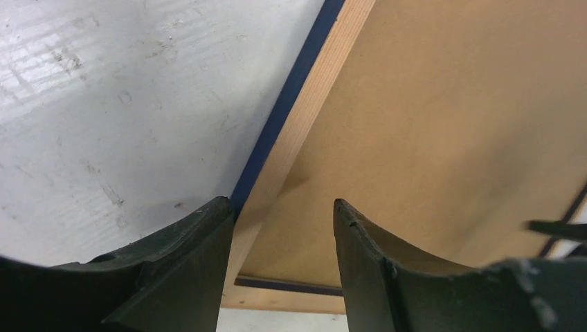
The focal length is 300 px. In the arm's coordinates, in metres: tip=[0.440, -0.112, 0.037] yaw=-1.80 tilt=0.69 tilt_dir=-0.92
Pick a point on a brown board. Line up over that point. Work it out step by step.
Brown board: pixel (445, 144)
Where the gripper would land: (273, 195)
Error right in the picture: about 0.143 m
Error up in the picture: about 0.007 m
Picture right, in the arm's axes = (cos(yaw), sin(yaw)) = (cos(-1.80), sin(-1.80)) = (-0.227, -0.974)
Picture up, in the arm's axes = (-sin(yaw), cos(yaw)) = (0.974, -0.227)
Move = error right * picture right + error up * picture up = 0.143 * (-0.227, -0.974) + 0.007 * (0.974, -0.227) = (-0.026, -0.141) m
Goal = tip + move = (0.440, -0.112) + (-0.026, -0.141) = (0.414, -0.253) m
Length of the move = sqrt((-0.026)^2 + (-0.141)^2) = 0.143 m
Lined up to begin with (within 0.02 m)? 0.143 >= 0.02, so no
